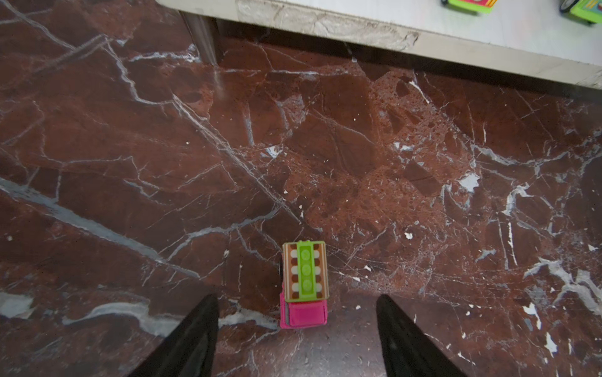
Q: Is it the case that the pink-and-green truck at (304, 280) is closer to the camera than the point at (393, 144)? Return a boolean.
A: true
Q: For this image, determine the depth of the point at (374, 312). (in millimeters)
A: 149 millimeters
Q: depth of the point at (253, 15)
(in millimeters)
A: 130 millimeters
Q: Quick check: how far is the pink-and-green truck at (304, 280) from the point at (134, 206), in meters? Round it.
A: 0.13 meters
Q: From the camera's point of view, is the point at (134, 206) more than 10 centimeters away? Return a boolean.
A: true
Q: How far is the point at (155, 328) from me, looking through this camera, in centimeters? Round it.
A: 13 centimeters
